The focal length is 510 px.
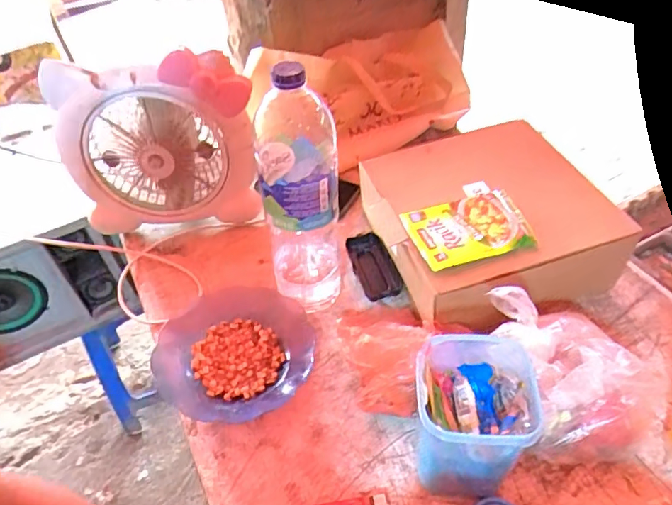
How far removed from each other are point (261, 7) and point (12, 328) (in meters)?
0.832

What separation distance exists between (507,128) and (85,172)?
600 millimetres

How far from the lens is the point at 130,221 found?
754 mm

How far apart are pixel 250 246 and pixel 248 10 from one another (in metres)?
0.455

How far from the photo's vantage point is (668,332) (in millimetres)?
622

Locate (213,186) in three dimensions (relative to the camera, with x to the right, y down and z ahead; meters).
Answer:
(-0.183, -0.098, 0.763)

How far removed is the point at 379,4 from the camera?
0.930 metres

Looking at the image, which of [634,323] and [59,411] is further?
[59,411]

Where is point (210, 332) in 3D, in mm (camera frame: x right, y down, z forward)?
(-157, 100, 638)

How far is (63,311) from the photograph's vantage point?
3.593 ft

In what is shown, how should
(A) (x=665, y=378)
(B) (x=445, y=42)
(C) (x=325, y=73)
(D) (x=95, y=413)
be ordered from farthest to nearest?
(D) (x=95, y=413), (B) (x=445, y=42), (C) (x=325, y=73), (A) (x=665, y=378)

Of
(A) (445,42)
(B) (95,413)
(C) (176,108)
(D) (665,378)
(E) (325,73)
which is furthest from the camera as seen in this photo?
(B) (95,413)

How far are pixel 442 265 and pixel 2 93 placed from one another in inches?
63.60

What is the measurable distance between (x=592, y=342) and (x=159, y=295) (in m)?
0.546

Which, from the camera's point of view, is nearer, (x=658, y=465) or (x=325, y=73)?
(x=658, y=465)

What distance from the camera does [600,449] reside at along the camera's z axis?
20.51 inches

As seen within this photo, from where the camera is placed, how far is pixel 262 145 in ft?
1.819

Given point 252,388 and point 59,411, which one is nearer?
point 252,388

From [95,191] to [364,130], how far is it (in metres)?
0.484

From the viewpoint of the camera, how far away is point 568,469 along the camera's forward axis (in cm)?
51.9

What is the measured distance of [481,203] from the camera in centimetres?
63.5

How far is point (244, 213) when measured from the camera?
0.789 metres

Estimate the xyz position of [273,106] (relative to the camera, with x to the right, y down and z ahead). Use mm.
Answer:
(-61, -143, 497)
